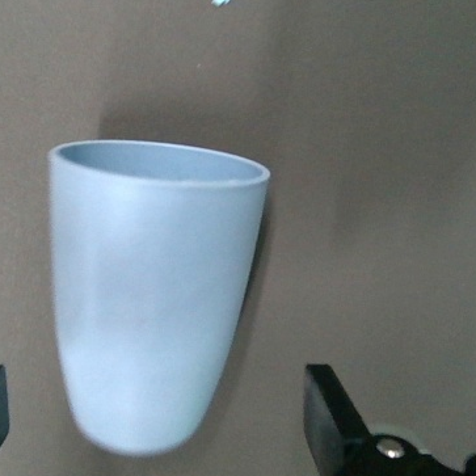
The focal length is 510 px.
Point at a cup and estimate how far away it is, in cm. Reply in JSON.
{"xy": [156, 220], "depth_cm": 16.9}
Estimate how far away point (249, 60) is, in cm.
21.7
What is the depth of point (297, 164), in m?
0.225
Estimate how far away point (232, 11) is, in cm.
21.4
